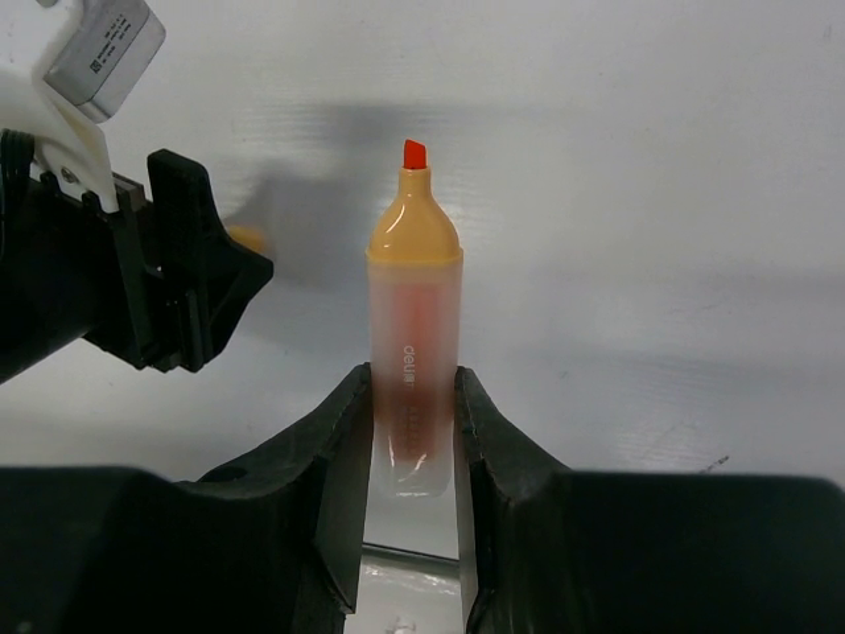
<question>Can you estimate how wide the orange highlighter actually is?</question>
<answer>My estimate is 1 inch.</answer>
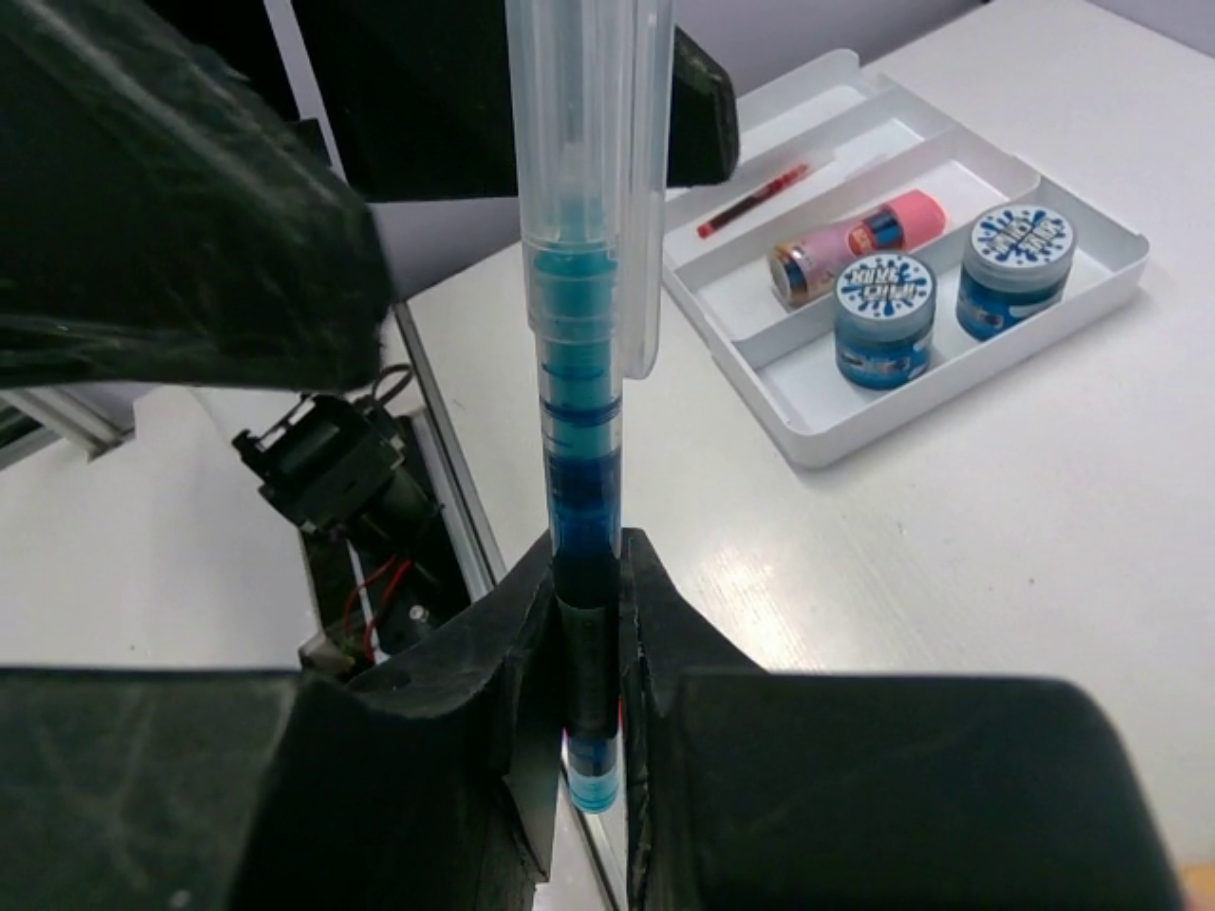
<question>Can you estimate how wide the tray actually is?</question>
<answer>My estimate is 11 inches.</answer>
